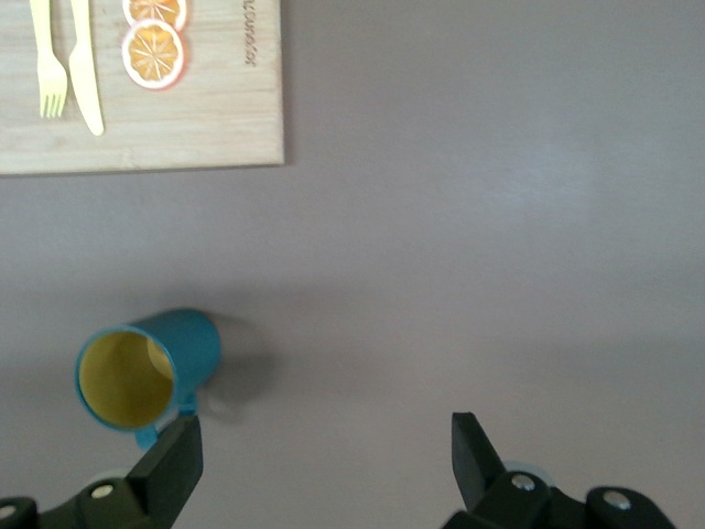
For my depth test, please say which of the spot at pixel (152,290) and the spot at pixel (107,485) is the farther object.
I think the spot at pixel (152,290).
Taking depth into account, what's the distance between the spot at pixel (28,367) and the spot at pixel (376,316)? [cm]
Straight line: 35.2 cm.
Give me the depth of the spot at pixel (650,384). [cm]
The spot at pixel (650,384) sits about 38.3 cm away.
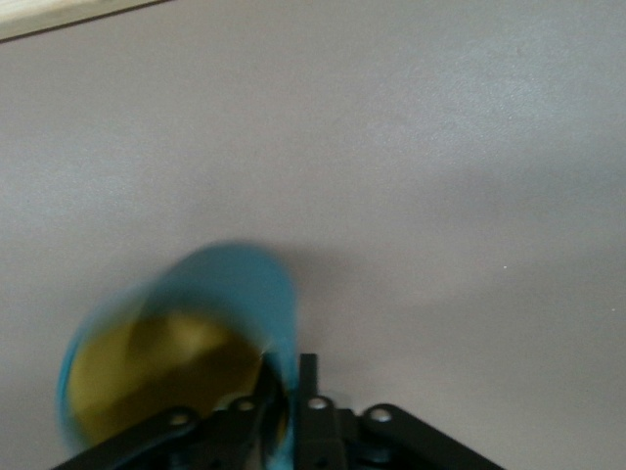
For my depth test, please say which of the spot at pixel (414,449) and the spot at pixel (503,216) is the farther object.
I think the spot at pixel (503,216).
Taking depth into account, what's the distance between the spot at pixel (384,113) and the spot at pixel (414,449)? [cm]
Straight line: 16.6 cm.
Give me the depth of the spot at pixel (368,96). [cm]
The spot at pixel (368,96) sits about 20.6 cm away.
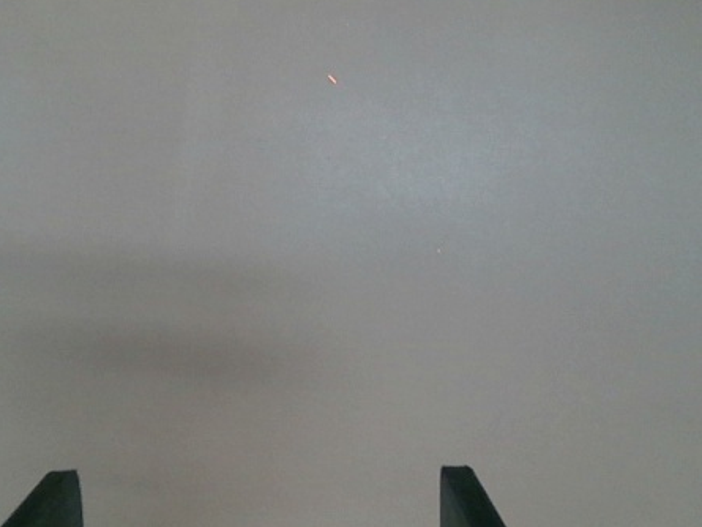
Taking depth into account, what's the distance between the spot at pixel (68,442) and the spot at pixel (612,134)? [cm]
Straight line: 61.9 cm.
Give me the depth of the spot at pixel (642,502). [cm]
The spot at pixel (642,502) sits about 64.8 cm away.
